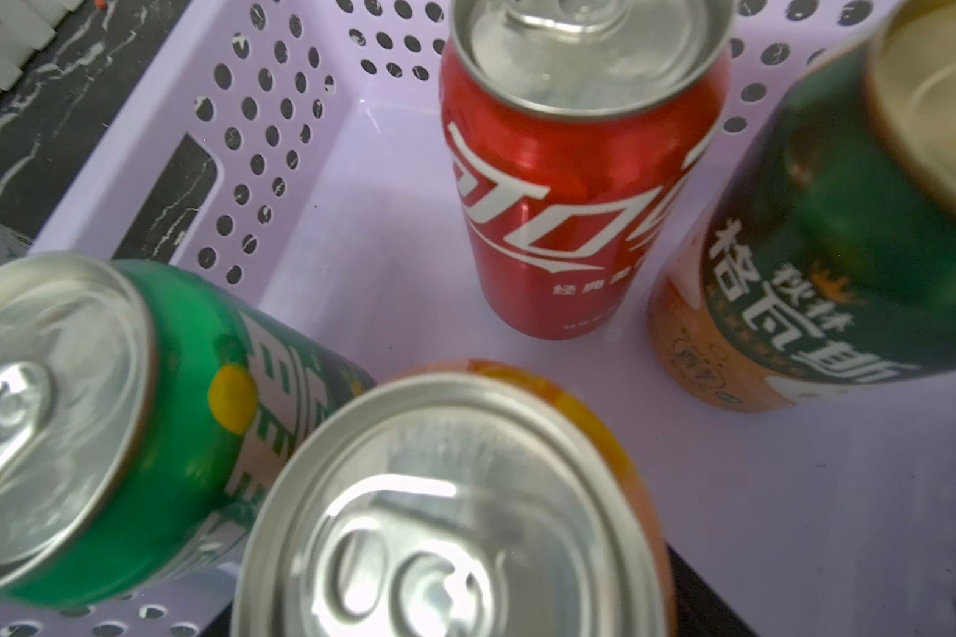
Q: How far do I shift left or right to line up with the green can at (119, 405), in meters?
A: 0.062 left
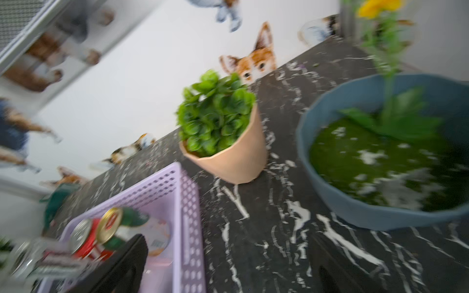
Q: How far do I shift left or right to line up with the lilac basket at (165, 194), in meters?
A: 0.146 left
